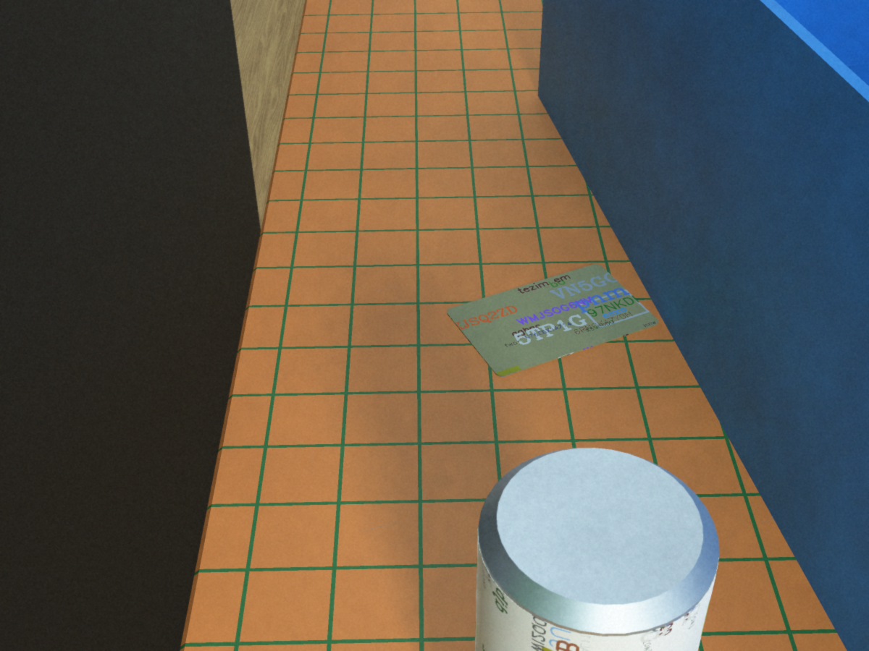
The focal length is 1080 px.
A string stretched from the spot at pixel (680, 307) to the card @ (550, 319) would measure 6.1 centimeters.
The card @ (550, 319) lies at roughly 50.8 centimeters from the camera.
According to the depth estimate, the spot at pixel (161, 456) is 98.2 centimeters from the camera.
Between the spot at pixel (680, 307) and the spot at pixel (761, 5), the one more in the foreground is the spot at pixel (761, 5).
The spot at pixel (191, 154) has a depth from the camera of 113.2 centimeters.
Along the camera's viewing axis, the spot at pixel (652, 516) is 23.9 centimeters out.
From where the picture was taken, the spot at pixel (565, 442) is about 44.5 centimeters away.
